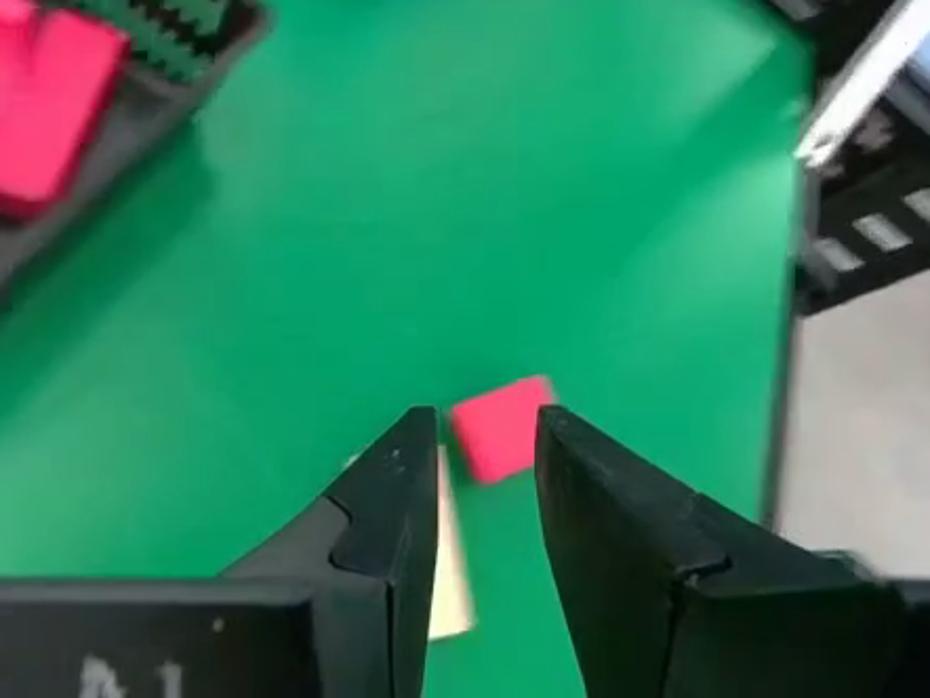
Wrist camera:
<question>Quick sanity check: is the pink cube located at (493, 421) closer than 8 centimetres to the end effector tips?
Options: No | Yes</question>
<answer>No</answer>
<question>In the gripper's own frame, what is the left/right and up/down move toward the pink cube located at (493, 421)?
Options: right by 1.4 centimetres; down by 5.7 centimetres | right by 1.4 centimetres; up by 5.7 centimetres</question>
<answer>right by 1.4 centimetres; down by 5.7 centimetres</answer>
